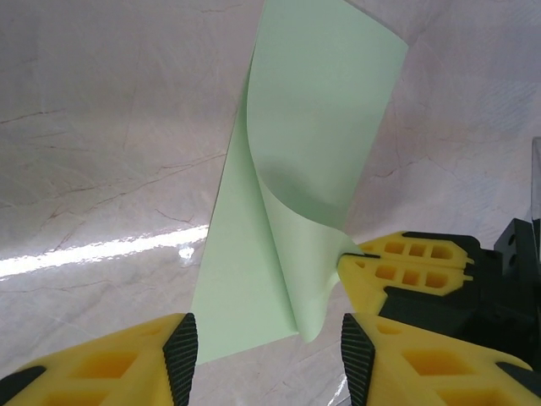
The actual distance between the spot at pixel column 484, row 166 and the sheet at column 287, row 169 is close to 11 inches.
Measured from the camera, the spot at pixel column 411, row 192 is 10 inches away.
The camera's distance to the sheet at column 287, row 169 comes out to 7 inches.
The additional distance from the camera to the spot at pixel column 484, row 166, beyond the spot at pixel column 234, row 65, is 8 inches.
